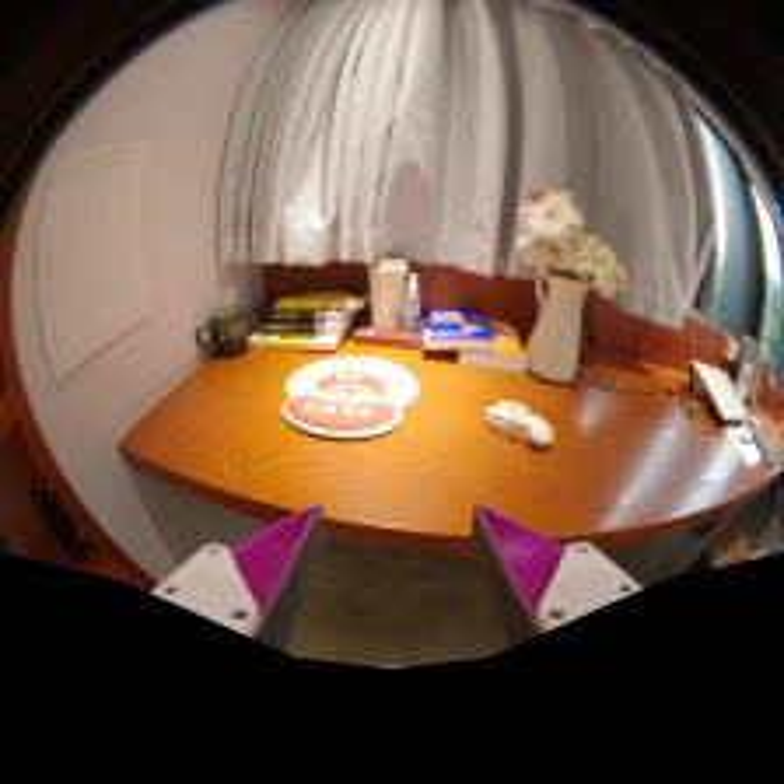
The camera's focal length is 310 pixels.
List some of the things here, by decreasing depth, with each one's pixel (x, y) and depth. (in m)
1. book: [309, 299], 0.684 m
2. book: [365, 334], 0.680 m
3. book: [446, 327], 0.660 m
4. book: [313, 327], 0.655 m
5. book: [264, 341], 0.649 m
6. clear spray bottle: [411, 309], 0.646 m
7. beige cup: [386, 274], 0.623 m
8. book: [509, 351], 0.602 m
9. black mug: [229, 327], 0.575 m
10. white vase: [554, 337], 0.549 m
11. red and white placemat: [334, 397], 0.488 m
12. white flower: [596, 264], 0.408 m
13. white flower: [551, 229], 0.402 m
14. white computer mouse: [537, 432], 0.398 m

